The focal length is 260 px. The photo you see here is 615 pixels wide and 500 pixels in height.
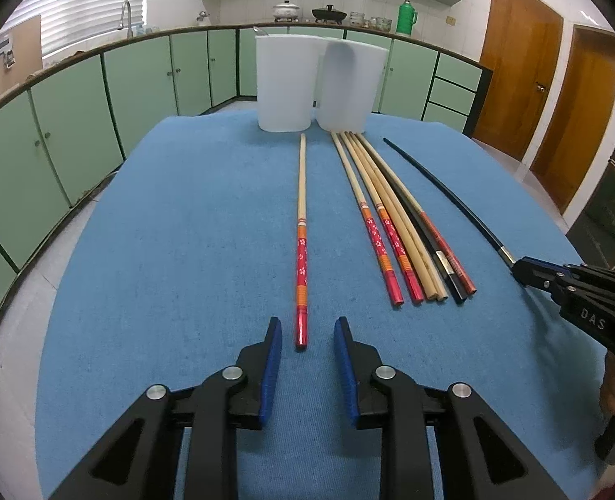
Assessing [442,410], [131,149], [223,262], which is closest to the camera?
[442,410]

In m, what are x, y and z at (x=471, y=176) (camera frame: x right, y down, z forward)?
(0.214, -0.098, 0.272)

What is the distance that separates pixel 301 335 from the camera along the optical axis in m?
0.118

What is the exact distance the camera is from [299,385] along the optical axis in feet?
0.345

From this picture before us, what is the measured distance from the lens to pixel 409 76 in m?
1.520

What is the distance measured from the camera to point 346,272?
0.151 m

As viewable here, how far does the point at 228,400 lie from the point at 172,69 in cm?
181.5

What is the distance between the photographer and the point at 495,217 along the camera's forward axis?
21.4cm

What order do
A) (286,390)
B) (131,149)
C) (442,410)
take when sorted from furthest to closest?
(131,149) > (286,390) > (442,410)

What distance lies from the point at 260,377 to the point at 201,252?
10.1 centimetres

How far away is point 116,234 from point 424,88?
2144 millimetres

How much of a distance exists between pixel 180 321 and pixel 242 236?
0.069 meters

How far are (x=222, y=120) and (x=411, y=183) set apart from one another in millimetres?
264

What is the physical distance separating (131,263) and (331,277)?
13.2cm

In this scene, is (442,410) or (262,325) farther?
(262,325)

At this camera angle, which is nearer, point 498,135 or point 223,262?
point 223,262

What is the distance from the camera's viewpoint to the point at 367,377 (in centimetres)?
7.7

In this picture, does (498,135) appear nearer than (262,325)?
No

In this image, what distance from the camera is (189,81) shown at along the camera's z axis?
1.352 m

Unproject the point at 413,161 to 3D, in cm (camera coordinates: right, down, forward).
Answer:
(12.0, -10.1, 26.0)

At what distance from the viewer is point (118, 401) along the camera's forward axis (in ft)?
0.275

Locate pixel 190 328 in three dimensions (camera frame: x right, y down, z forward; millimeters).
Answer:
(-61, 41, 118)

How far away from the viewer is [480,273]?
16.0cm
